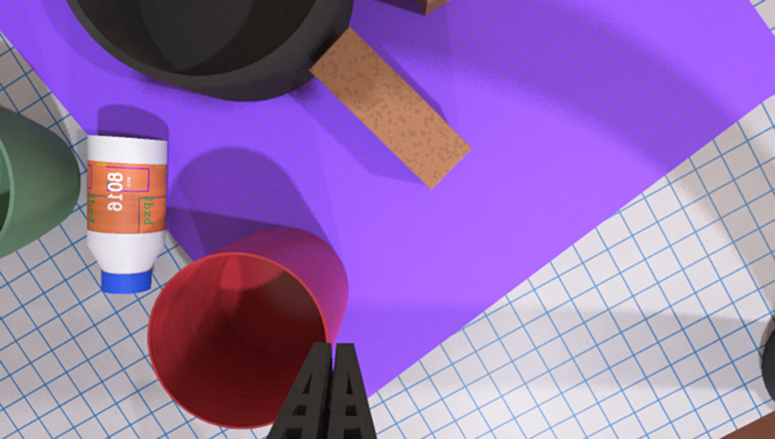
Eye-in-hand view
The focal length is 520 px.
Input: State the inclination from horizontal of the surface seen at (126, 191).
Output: 26 degrees
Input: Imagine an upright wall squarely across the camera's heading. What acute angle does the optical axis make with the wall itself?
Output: 7 degrees
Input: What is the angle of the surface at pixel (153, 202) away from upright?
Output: 21 degrees
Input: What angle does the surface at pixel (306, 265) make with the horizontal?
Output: 90 degrees
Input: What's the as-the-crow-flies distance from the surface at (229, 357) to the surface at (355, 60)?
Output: 20 cm
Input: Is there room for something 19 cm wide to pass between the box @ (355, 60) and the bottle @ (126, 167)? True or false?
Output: false
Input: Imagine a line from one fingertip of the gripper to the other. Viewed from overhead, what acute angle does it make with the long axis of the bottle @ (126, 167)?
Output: 87 degrees
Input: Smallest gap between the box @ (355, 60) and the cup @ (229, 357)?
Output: 8 cm
